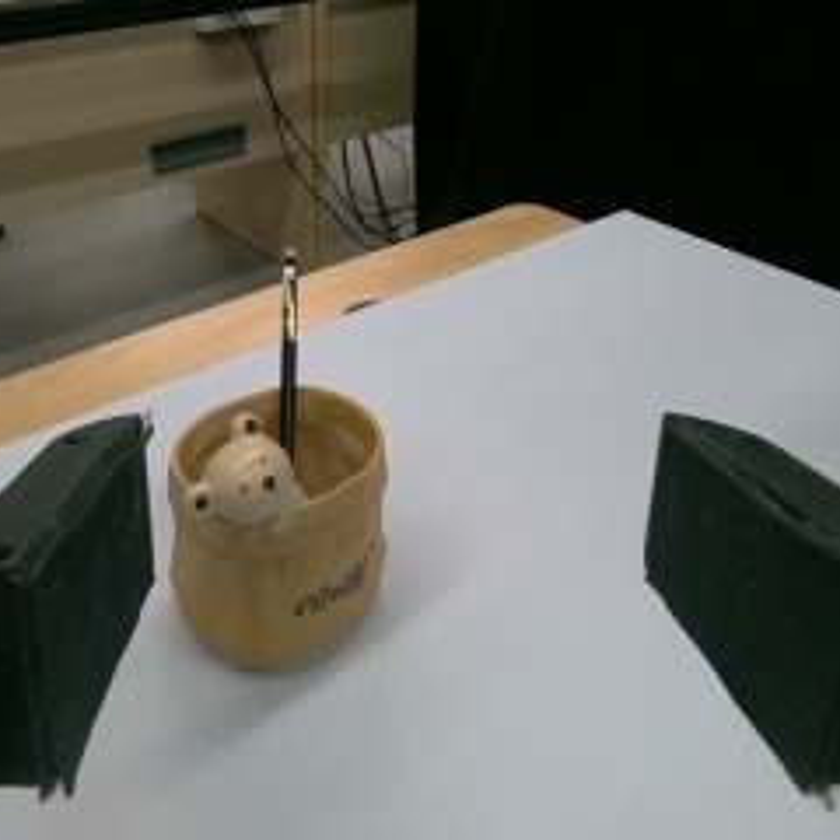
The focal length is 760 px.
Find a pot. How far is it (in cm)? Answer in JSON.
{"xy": [278, 540], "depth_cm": 24.6}
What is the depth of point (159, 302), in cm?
178.9
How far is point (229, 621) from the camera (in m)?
0.268
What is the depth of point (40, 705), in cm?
6.9
